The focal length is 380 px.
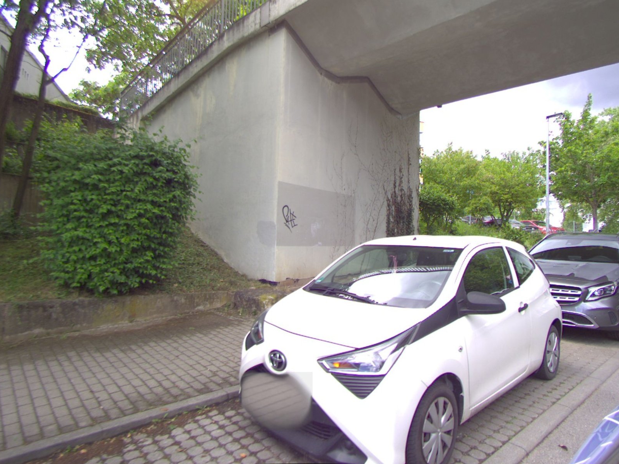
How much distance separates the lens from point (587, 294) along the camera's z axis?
204 inches

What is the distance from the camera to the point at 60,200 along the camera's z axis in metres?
5.20

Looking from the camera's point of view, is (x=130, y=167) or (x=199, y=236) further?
(x=199, y=236)

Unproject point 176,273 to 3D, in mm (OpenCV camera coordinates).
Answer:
(-2421, 719, 7011)

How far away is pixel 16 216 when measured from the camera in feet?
27.8

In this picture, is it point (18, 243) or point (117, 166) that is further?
point (18, 243)

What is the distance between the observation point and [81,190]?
528 centimetres

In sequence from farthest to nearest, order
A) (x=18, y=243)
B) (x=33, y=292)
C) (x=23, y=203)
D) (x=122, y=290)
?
1. (x=23, y=203)
2. (x=18, y=243)
3. (x=122, y=290)
4. (x=33, y=292)

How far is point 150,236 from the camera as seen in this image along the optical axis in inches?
227

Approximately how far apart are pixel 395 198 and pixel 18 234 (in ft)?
27.6

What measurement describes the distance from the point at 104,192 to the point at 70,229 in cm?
63

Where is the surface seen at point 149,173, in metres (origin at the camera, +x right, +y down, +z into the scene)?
(-2.38, -0.84, 5.69)

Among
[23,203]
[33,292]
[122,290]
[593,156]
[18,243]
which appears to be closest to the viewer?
[33,292]

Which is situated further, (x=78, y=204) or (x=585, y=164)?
(x=585, y=164)

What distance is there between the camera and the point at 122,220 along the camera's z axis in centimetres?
544

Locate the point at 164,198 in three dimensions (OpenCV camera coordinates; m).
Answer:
(-2.11, -0.48, 5.60)

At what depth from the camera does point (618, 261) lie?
579cm

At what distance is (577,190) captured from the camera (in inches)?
984

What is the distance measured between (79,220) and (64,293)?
988 mm

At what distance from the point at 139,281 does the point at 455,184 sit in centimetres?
1222

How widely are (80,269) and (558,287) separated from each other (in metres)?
6.73

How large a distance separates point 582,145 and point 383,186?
20.7m

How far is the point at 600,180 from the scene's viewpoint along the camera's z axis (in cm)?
2339
